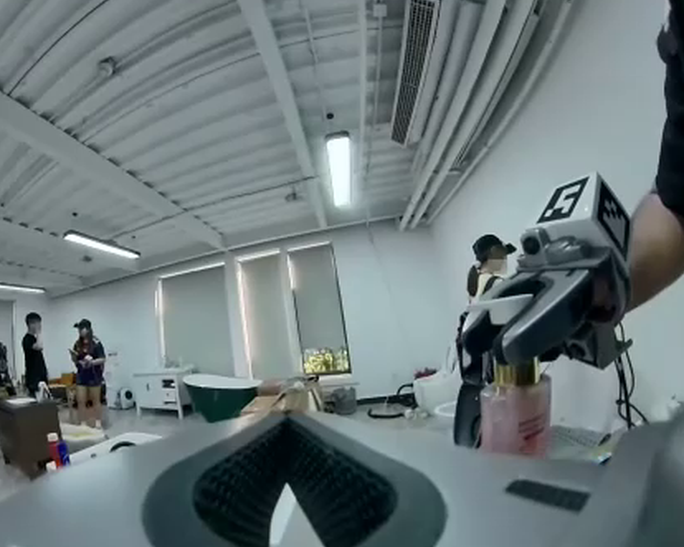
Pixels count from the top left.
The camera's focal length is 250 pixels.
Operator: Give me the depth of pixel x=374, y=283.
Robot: 3.957 m
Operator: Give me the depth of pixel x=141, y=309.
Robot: 3.803 m
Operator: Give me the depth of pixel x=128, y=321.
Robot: 3.758 m
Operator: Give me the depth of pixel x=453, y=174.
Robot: 2.789 m
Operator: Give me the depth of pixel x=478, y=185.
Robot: 2.548 m
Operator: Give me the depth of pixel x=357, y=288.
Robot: 3.966 m
